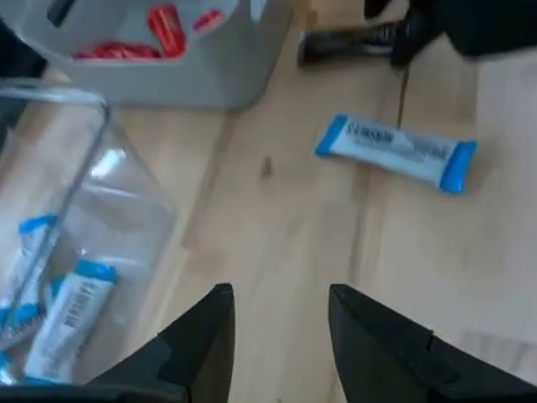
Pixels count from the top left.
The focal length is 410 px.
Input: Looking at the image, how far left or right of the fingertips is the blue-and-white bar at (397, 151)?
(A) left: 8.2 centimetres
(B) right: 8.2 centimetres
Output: B
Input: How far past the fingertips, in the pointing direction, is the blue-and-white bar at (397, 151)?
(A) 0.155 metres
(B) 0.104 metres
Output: A
